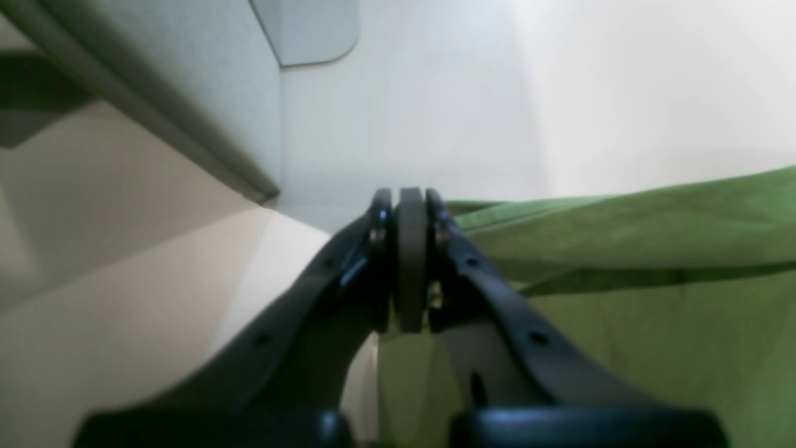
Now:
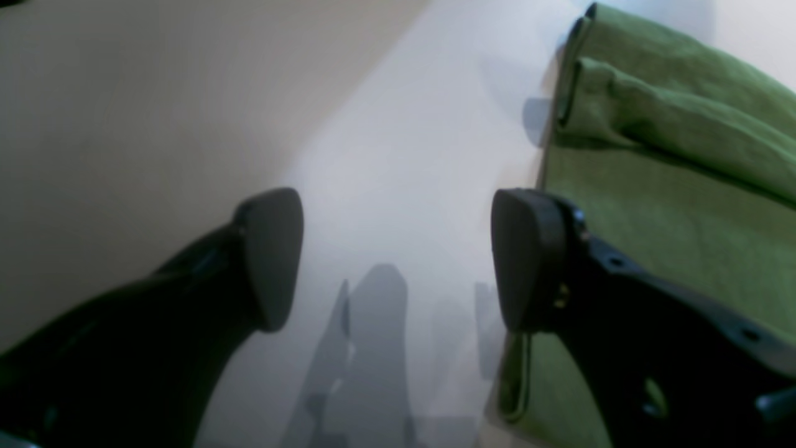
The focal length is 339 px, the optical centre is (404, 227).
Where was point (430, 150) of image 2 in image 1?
out of view
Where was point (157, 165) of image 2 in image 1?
out of view
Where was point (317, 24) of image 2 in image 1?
[121, 368]
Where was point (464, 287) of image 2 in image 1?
out of view
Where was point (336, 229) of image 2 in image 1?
out of view
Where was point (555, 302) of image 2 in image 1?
on the gripper
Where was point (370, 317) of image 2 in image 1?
out of view
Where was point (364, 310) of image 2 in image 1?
out of view
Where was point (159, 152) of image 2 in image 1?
out of view
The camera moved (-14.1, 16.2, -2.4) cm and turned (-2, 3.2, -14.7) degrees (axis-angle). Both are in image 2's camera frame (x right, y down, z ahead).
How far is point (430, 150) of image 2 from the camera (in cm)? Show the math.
Same point in image 1: out of view, so can't triangulate
Estimated depth ≈ 20.0 cm
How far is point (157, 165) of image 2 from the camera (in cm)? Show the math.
Same point in image 1: out of view, so can't triangulate
Estimated depth ≈ 19.3 cm
